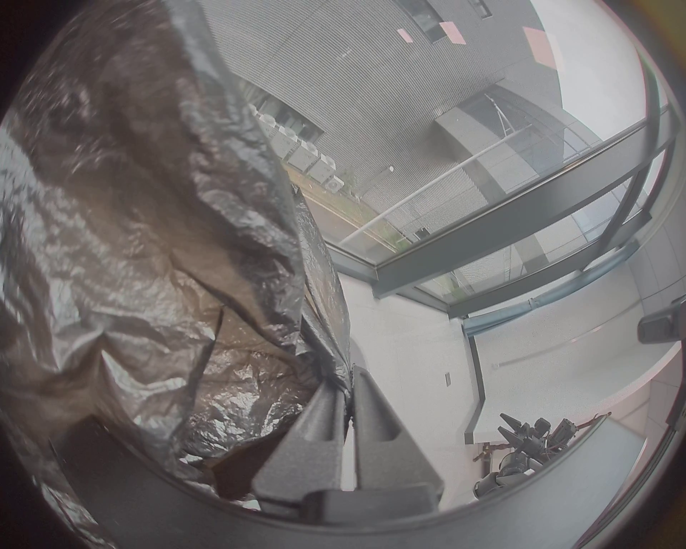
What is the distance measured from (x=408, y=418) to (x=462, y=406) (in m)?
1.18

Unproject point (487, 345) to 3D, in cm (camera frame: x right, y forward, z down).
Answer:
(213.4, 220.9, 103.1)

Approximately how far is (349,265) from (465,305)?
5.800ft

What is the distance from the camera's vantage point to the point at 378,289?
3.169 ft

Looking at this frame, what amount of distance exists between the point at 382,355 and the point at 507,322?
242.8 cm

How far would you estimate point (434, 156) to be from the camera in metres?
0.49

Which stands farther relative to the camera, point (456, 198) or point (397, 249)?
point (397, 249)

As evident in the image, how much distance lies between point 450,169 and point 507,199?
31.4 centimetres

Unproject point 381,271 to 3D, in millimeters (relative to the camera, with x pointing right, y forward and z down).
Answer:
(204, 983, -21)

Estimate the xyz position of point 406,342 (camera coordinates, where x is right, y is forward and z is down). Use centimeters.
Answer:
(38.1, 105.3, 40.5)

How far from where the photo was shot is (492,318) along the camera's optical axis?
2.13 metres

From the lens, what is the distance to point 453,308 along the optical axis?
6.387ft

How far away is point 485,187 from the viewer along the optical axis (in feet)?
1.86

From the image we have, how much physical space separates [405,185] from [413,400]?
3.557 ft

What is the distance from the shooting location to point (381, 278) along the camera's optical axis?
0.97 meters

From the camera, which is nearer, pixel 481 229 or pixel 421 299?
pixel 481 229

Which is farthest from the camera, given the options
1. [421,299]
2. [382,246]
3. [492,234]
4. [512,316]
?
[512,316]

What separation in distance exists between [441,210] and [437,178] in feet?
0.52

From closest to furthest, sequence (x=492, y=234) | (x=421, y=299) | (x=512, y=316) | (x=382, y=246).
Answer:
(x=492, y=234), (x=382, y=246), (x=421, y=299), (x=512, y=316)

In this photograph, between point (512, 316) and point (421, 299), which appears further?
point (512, 316)

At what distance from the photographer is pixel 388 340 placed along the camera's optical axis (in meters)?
0.93

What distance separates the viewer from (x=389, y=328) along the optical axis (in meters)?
0.99

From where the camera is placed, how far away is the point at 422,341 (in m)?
1.24
